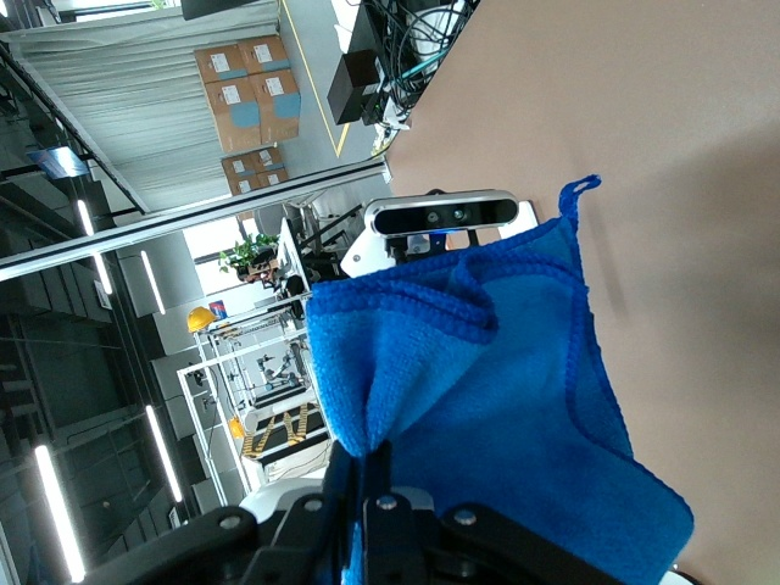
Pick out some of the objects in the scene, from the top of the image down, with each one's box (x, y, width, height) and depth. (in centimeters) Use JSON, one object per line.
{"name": "black cable bundle", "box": [364, 0, 115, 118], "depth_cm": 95.1}
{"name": "black box", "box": [328, 50, 51, 74], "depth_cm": 106.7}

